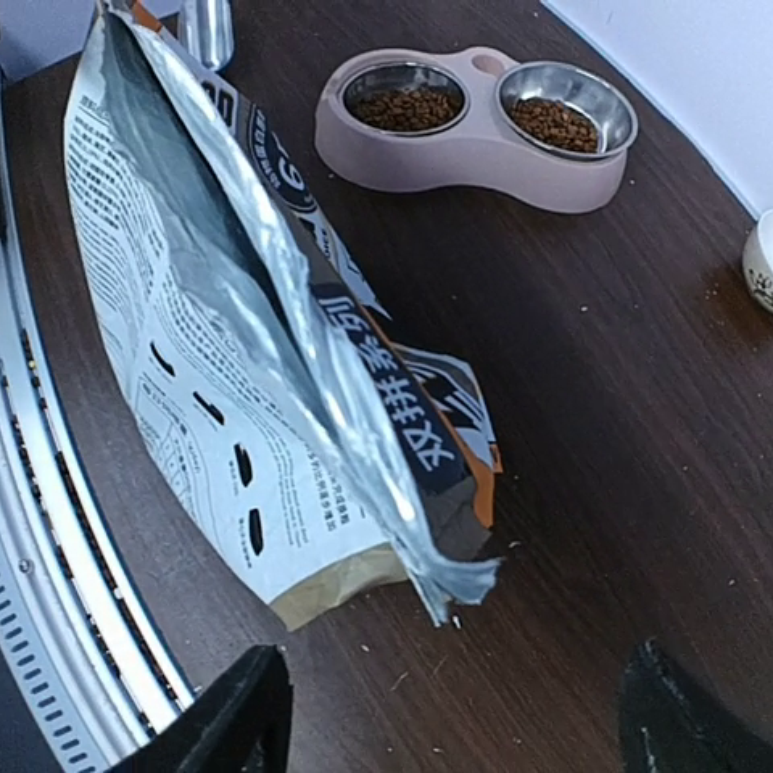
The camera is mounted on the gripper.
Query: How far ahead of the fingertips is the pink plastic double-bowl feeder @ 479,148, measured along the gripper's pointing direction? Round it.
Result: ~43 centimeters.
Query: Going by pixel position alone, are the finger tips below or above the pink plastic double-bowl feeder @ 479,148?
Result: Below.
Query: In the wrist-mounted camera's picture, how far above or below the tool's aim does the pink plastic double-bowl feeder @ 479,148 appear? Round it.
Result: Up 9 centimeters.
